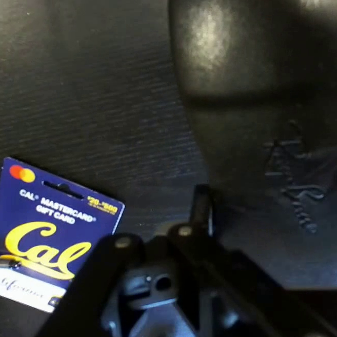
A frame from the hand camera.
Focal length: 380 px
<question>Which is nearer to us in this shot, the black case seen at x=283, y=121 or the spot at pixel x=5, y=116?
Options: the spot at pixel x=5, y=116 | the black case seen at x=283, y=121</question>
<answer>the black case seen at x=283, y=121</answer>
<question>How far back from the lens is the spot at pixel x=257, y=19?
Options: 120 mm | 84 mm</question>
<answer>120 mm</answer>
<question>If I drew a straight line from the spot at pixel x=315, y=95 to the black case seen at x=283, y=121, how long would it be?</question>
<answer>14 mm.</answer>
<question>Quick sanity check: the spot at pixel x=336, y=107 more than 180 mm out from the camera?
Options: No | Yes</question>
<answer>No</answer>
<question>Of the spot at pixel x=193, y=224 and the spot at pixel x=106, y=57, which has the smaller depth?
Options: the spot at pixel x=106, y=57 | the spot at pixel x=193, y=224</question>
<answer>the spot at pixel x=193, y=224</answer>
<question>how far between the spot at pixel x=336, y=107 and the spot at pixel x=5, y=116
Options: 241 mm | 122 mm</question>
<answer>241 mm</answer>
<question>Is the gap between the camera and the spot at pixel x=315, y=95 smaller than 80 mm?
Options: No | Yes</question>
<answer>No</answer>
